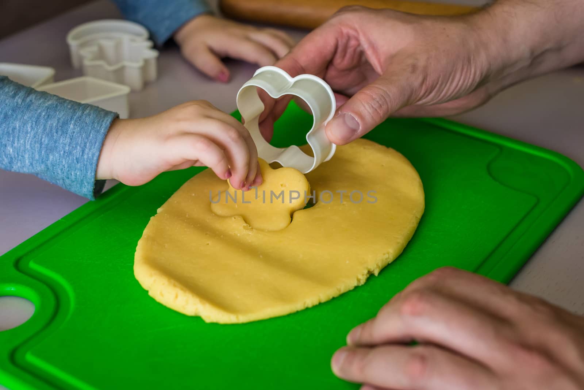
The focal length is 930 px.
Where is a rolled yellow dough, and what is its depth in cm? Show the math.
Pixel: (285, 254)
Edges: (141, 282), (423, 195)
Size in pixels = sqrt((423 - 141)^2 + (282 - 195)^2) = 295 px
Real size: about 18.3 cm
Distance from the camera = focal length * real size / size in pixels = 930 * 18.3 / 295 = 57.7 cm
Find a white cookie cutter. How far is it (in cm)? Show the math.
Pixel: (302, 91)
Edges: (257, 70), (323, 161)
Size in pixels = sqrt((323 - 257)^2 + (161 - 70)^2) = 112 px
Real size: about 7.3 cm
Distance from the camera = focal length * real size / size in pixels = 930 * 7.3 / 112 = 60.6 cm
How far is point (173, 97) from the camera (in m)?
0.755
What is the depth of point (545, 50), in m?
0.702
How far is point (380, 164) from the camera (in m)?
0.647
